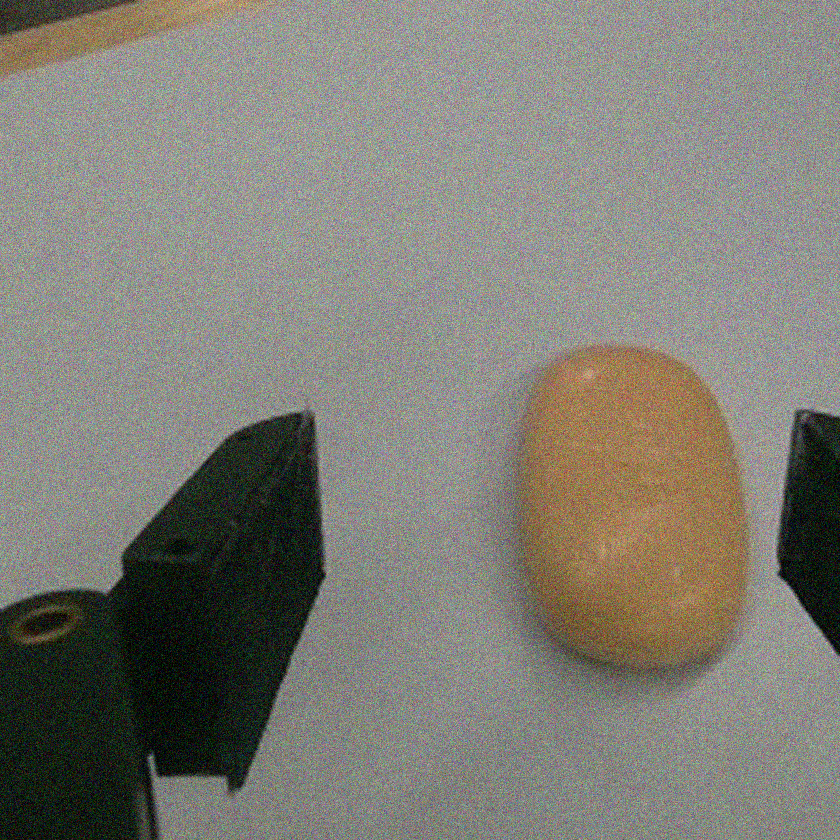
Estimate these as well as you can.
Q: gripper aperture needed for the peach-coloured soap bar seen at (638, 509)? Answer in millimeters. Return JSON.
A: {"estimate_mm": 56}
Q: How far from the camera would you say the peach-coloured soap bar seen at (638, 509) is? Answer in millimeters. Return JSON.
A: {"estimate_mm": 184}
